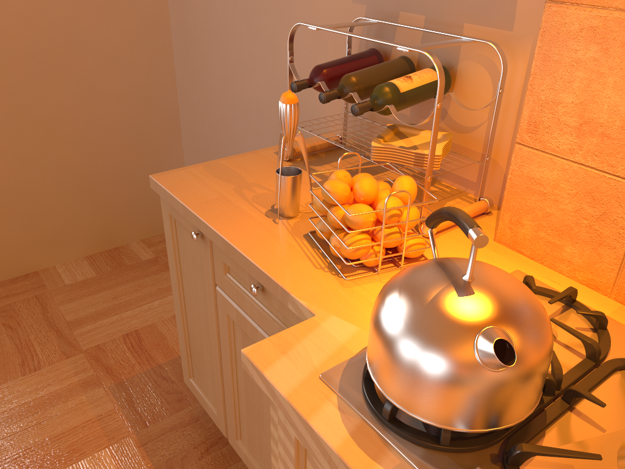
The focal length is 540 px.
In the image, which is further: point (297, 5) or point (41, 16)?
point (41, 16)

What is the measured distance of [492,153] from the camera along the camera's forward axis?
1.29m

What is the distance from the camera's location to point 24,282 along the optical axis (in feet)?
8.23

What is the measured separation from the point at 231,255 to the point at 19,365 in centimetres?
137

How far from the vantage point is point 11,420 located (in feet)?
5.95

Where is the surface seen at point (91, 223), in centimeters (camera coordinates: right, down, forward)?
(-109, -5, 267)

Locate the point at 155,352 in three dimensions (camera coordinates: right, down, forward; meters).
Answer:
(-0.61, 0.46, 2.12)

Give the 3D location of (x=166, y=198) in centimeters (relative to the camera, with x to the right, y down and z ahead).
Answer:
(-37, -9, 137)

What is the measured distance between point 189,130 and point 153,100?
8.6 inches

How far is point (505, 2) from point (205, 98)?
1.56 metres

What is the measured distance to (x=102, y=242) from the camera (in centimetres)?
274

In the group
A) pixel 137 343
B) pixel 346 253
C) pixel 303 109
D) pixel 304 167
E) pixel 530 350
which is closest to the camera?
pixel 530 350

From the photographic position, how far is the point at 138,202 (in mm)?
2772

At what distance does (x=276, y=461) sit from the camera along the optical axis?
3.20ft

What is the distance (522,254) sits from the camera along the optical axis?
3.68 feet

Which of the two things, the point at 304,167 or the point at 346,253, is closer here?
the point at 346,253

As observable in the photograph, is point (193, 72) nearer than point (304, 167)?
No

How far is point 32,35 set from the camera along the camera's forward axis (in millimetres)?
2184

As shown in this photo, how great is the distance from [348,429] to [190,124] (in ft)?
7.13

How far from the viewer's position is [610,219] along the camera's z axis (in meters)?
0.95

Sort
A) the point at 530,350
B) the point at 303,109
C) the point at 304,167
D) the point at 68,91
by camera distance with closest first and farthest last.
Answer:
the point at 530,350 → the point at 304,167 → the point at 303,109 → the point at 68,91

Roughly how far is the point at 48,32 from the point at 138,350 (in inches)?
52.9

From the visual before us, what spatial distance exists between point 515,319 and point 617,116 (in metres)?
0.46
